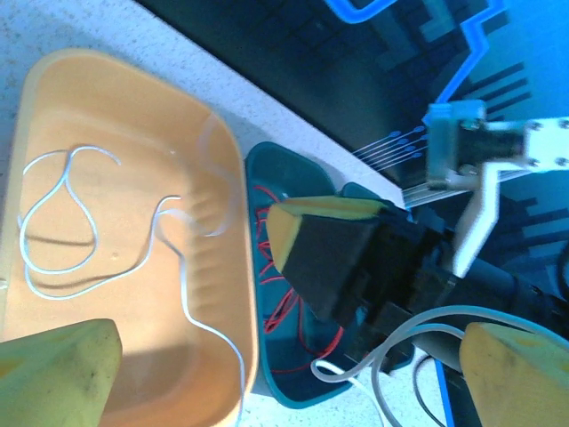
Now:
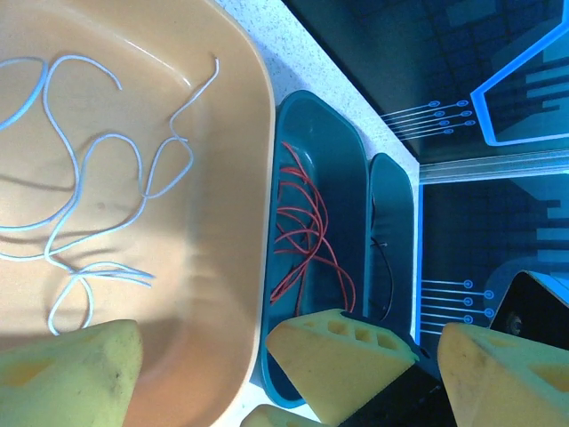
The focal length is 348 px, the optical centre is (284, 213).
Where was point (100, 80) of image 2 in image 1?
[104, 161]
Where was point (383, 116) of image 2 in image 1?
[354, 152]
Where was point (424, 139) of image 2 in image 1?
[399, 166]
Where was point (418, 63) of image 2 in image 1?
[369, 103]
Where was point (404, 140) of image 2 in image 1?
[380, 170]
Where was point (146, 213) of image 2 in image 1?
[151, 258]
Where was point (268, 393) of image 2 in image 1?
[274, 395]
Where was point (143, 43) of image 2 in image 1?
[134, 128]
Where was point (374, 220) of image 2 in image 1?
hidden
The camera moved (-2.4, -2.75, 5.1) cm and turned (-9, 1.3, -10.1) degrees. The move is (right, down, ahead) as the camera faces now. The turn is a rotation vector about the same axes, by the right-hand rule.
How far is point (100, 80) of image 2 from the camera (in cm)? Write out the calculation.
Match in image 1: (104, 161)
Lens distortion: small
Without the rotation = (104, 161) rotated by (9, -1.3, 10.1) degrees = (103, 69)
Parallax in y = 69 - 80 = -11 px
Pixels from centre = 69 - 213 = -144 px
Depth = (focal length · move down - pixels from centre · move ahead) / parallax = (348 · (-2.75) - (-144) · 5.1) / (-11) = (-957 - (-734.4)) / (-11) = -222.6 / (-11) = 20.2 cm
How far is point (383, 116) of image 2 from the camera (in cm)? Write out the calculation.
Match in image 1: (354, 152)
Lens distortion: small
Without the rotation = (354, 152) rotated by (9, -1.3, 10.1) degrees = (363, 108)
Parallax in x = 363 - 383 = -20 px
Pixels from centre = 363 - 284 = 79 px
Depth = (focal length · move right - pixels from centre · move ahead) / parallax = (348 · (-2.4) - 79 · 5.1) / (-20) = (-835.2 - 402.9) / (-20) = -1238.1 / (-20) = 61.9 cm
